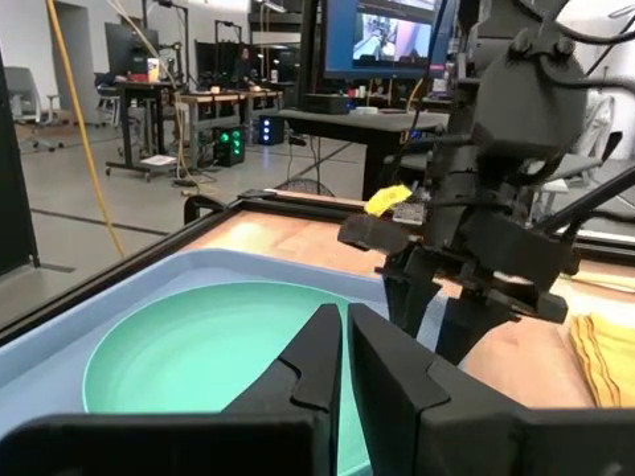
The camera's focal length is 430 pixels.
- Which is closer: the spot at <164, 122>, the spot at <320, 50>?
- the spot at <320, 50>
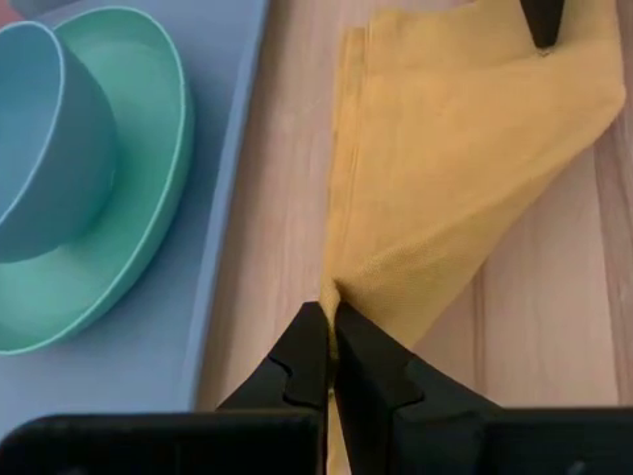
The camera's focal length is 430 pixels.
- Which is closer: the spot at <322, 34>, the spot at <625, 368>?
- the spot at <625, 368>
